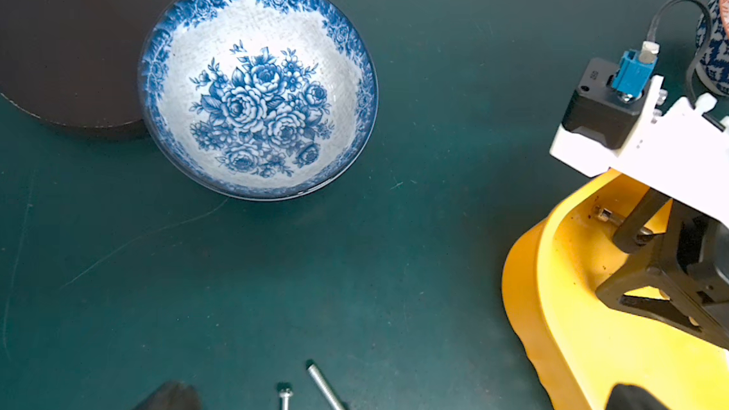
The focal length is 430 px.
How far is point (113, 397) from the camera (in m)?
0.208
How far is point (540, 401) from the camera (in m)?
0.261
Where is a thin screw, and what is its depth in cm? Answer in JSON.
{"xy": [312, 369], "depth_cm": 23.2}
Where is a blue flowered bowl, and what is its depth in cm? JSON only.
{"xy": [257, 72], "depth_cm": 26.0}
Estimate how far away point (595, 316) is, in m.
0.278
